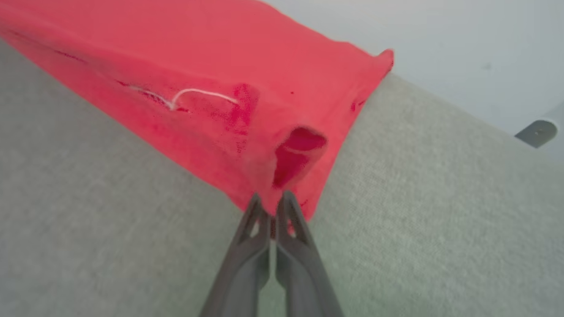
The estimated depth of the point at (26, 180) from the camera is 14.4 centimeters.
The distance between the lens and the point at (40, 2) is 19.6 centimeters.
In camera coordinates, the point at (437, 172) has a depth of 20.0 centimeters.
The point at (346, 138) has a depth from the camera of 20.0 centimeters.
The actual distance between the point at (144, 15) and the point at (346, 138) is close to 16.3 centimeters.
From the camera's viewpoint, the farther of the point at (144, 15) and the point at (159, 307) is the point at (144, 15).
